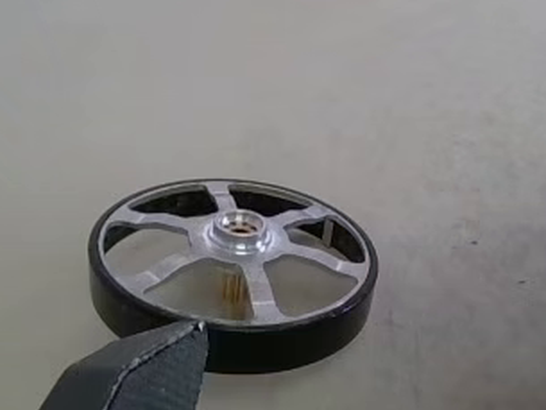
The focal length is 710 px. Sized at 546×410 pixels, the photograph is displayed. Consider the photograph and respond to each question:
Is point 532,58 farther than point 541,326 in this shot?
Yes

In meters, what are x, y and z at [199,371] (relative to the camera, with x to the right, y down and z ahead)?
(-0.010, 0.024, 0.102)

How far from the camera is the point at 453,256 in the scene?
0.22 m

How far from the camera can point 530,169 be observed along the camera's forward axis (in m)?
0.26

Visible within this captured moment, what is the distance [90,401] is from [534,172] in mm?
216

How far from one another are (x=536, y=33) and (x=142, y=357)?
0.30 meters

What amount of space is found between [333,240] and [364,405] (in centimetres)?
5.8

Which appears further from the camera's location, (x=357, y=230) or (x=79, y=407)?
(x=357, y=230)

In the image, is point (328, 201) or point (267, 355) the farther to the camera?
point (328, 201)

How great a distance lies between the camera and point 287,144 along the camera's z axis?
28.2 cm

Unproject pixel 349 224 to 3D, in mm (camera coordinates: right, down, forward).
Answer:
(24, 6, 217)

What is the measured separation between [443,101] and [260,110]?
7.7 cm

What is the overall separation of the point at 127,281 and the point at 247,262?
0.03 metres

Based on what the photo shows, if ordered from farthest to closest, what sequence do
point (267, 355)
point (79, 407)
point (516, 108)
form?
point (516, 108), point (267, 355), point (79, 407)

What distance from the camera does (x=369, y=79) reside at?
31.6 cm

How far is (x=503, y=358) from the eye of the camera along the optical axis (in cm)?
18.9

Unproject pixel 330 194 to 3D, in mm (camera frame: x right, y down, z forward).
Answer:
(21, -3, 255)

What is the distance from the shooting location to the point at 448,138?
27.5 centimetres

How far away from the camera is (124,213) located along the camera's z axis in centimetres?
21.0

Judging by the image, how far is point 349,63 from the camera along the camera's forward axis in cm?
32.8

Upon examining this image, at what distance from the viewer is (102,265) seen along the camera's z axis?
186 mm

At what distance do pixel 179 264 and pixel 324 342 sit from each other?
0.144 feet

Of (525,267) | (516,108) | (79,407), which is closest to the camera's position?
(79,407)
